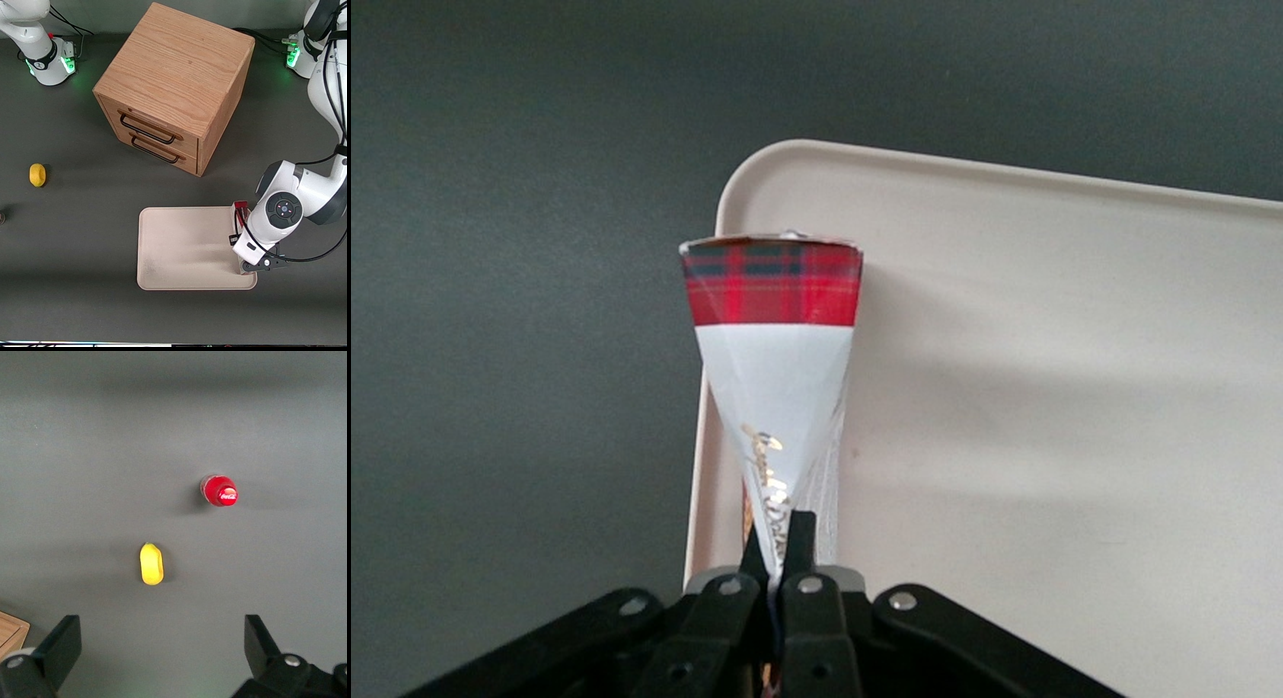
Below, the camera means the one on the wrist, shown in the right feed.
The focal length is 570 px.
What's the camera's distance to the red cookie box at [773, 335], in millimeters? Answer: 144 mm.
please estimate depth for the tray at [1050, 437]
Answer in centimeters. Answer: 25.4 cm.
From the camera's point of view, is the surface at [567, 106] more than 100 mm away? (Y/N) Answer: Y.
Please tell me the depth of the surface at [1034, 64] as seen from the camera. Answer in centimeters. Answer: 23.6 cm.
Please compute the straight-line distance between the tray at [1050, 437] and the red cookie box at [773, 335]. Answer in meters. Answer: 0.165 m.
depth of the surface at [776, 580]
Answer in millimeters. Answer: 125 mm.
